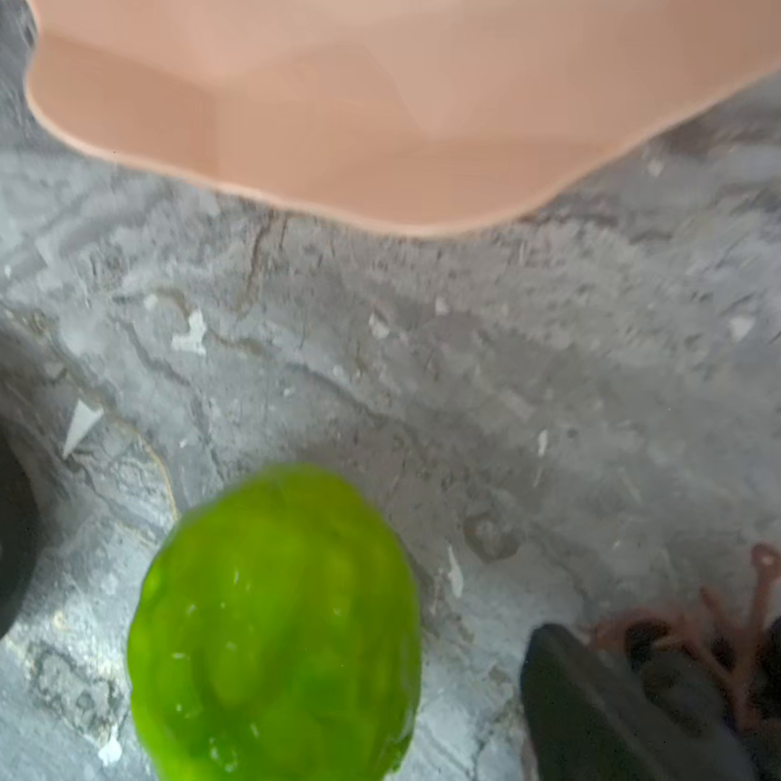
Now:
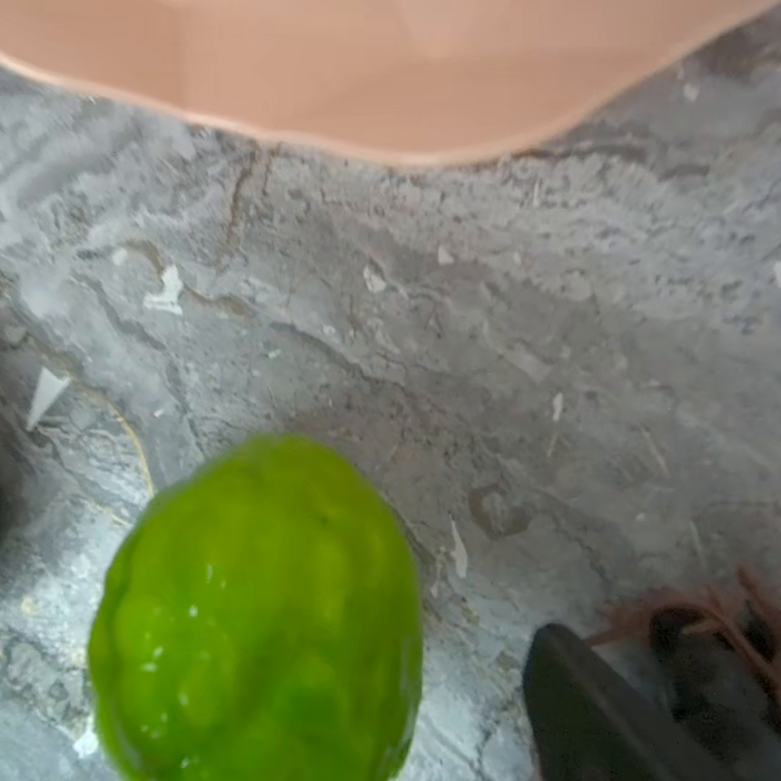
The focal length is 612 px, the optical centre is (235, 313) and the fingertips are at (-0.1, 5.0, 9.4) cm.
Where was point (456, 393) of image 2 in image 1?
[452, 429]
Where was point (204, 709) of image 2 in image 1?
[231, 691]
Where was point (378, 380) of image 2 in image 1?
[381, 416]
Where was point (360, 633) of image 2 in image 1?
[365, 630]
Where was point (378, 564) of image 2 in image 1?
[381, 573]
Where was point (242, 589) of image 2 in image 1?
[264, 591]
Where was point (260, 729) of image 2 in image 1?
[279, 710]
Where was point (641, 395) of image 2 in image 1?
[616, 433]
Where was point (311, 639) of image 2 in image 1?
[323, 634]
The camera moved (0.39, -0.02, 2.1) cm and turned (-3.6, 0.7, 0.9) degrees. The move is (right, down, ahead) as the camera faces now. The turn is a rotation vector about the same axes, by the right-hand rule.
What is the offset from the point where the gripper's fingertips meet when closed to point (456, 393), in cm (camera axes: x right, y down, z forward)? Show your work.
In image 1: (452, 429)
Lens distortion: small
Without the rotation = (452, 429) rotated by (3.6, -0.7, -0.9) degrees = (443, 386)
Disparity in x = 443 - 456 = -13 px
Pixels from centre = 443 - 235 = 208 px
Depth = (focal length · move right - pixels from centre · move ahead) / disparity = (612 · 0.39 - 208 · 2.1) / (-13) = (238.68 - 436.8) / (-13) = -198.12 / (-13) = 15.2 cm
Right of the camera = (x - centre x) · depth / focal length = (456 - 235) · 15.2 / 612 = 5.5 cm
Down from the camera = (y - centre y) · depth / focal length = (393 - 313) · 15.2 / 612 = 2.0 cm
Offset = (right, down, depth) - fingertips = (5.5, 2.0, 15.2) - (-0.1, 5.0, 9.4) = (5.6, -3.0, 5.8) cm
Between the fingers? no
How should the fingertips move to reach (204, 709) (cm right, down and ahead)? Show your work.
In image 1: (231, 691)
Lens distortion: small
Without the rotation = (231, 691) rotated by (3.6, -0.7, -0.9) degrees = (229, 640)
Disparity in y = 640 - 709 = -69 px
Pixels from centre = 640 - 313 = 327 px
Depth = (focal length · move down - pixels from centre · move ahead) / disparity = (612 · (-0.02) - 327 · 2.1) / (-69) = (-12.24 - 686.7) / (-69) = -698.94 / (-69) = 10.1 cm
Right of the camera ≈ -0.5 cm
Down from the camera ≈ 6.1 cm
Offset = (right, down, depth) - fingertips = (-0.5, 6.1, 10.1) - (-0.1, 5.0, 9.4) = (-0.4, 1.1, 0.7) cm
Between the fingers? maybe
